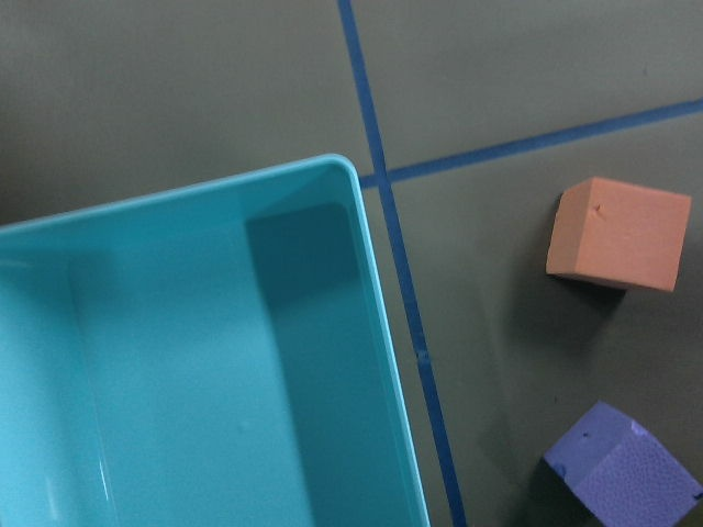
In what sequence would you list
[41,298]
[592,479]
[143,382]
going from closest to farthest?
[592,479], [41,298], [143,382]

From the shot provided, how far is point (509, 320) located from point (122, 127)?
0.328 metres

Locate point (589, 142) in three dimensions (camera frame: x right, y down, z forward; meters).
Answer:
(0.176, -0.093, 0.380)

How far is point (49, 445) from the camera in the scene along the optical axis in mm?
346

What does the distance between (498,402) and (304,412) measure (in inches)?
5.70

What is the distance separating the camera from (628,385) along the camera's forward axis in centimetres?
37.7

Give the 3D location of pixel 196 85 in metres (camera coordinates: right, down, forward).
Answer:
(-0.119, -0.139, 0.390)

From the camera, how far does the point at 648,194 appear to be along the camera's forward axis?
321 mm

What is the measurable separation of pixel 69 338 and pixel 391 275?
0.246 metres

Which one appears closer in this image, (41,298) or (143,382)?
(41,298)

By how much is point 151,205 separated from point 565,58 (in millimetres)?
312

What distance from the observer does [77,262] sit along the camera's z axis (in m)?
0.391

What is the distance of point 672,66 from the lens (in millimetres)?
378

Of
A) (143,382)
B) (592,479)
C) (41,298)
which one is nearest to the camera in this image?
(592,479)

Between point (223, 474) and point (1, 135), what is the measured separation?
1.030 feet

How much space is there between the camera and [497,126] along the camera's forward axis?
38.2 centimetres

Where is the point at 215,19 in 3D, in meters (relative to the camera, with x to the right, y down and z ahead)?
(-0.104, -0.189, 0.390)

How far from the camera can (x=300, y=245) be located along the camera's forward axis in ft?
1.265

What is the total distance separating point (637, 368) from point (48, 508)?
1.379 ft

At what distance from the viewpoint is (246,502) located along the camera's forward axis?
0.386 meters

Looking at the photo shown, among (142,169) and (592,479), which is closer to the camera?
(592,479)

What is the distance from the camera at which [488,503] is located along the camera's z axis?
381 millimetres
